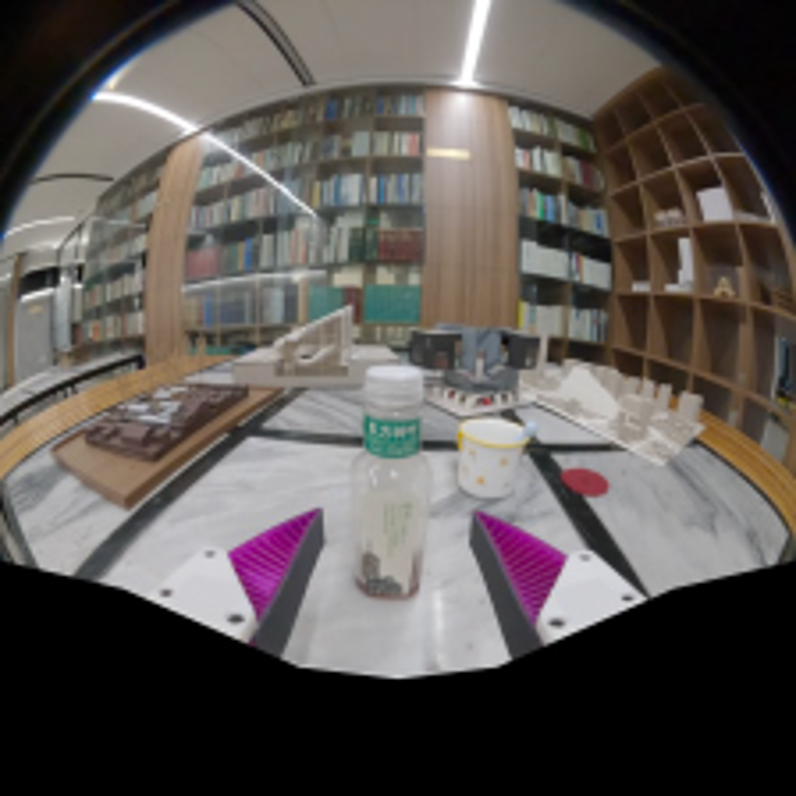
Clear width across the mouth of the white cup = 8.7 cm
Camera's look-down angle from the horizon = 17°
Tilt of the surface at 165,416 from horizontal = 5°
